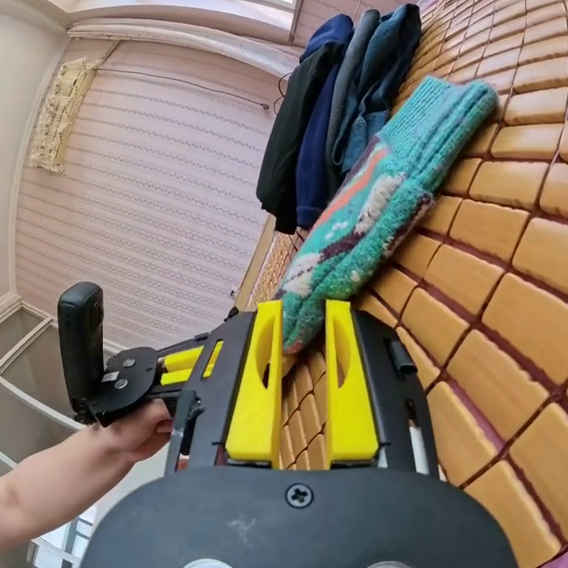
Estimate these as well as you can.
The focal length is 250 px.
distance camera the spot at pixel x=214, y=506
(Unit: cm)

3.9

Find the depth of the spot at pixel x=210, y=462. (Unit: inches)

2.1

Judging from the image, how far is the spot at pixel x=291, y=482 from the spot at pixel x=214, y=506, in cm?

1.8

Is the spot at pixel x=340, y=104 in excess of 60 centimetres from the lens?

no

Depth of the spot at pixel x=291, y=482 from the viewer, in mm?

43

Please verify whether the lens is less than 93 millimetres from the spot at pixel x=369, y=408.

yes

